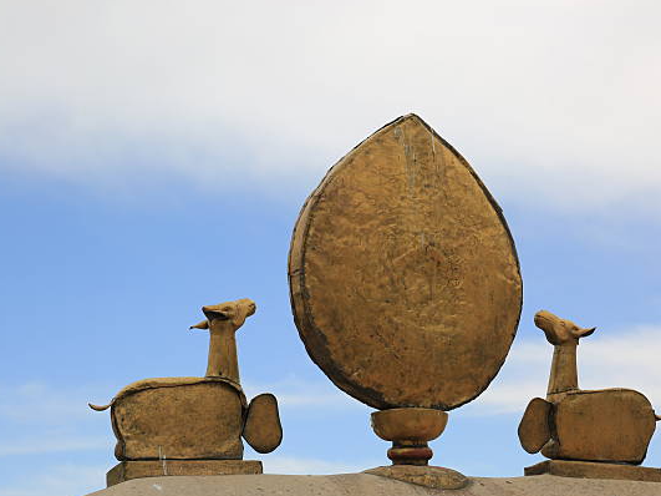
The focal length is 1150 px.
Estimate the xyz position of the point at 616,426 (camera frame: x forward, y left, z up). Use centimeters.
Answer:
(544, -136, -85)

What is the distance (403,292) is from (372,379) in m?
0.40

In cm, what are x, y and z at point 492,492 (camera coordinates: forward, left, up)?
(502, -71, -107)

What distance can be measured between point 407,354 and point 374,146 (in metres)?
0.93

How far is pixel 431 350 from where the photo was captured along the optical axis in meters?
5.00

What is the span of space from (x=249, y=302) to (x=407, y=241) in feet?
2.45

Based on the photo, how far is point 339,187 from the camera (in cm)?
493

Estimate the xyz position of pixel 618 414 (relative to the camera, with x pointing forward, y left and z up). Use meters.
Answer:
(5.45, -1.37, -0.79)

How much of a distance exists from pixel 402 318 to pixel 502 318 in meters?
0.55

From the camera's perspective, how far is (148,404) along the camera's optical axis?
187 inches

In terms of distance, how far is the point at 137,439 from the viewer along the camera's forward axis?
15.5 ft

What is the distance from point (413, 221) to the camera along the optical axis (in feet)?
16.6

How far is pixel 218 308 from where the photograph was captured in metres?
5.00

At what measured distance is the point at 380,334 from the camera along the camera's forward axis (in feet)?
16.1

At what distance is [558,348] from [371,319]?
118cm

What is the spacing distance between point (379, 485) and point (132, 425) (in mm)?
1045

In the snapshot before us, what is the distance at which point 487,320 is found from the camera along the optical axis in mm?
5173

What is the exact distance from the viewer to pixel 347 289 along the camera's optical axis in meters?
4.87
